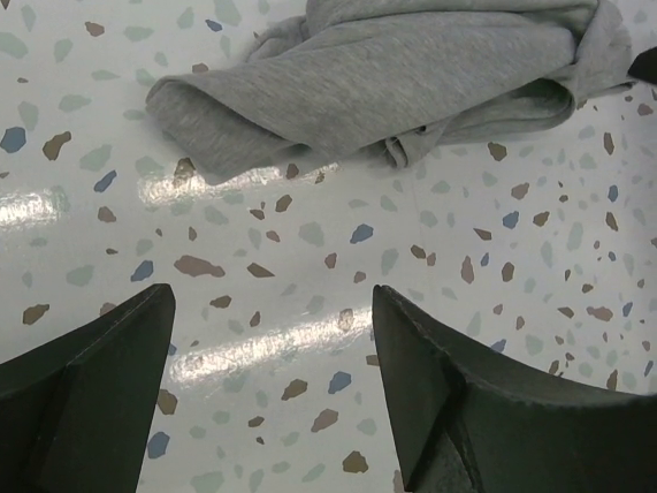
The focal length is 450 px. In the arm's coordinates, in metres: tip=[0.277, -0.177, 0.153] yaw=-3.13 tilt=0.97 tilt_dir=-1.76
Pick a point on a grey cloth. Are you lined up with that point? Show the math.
Grey cloth: at (412, 55)
Spot straight below the gripper: (213, 280)
Gap right in the picture ≈ 0.105 m
Gap up in the picture ≈ 0.134 m
Picture right, in the arm's axes = (cos(yaw), sin(yaw)) = (cos(-3.13), sin(-3.13)) = (-1.000, -0.012)
Picture up, in the arm's axes = (-sin(yaw), cos(yaw)) = (0.012, -1.000)
Move = gap right · picture right + gap up · picture up = 0.105 · (-1.000, -0.012) + 0.134 · (0.012, -1.000) = (-0.103, -0.135) m
Goal = tip + move = (0.277, -0.177) + (-0.103, -0.135) = (0.174, -0.312) m
Length of the move = √((-0.103)² + (-0.135)²) = 0.170 m
Lined up (within 0.02 m)? 0.170 ≥ 0.02, so no
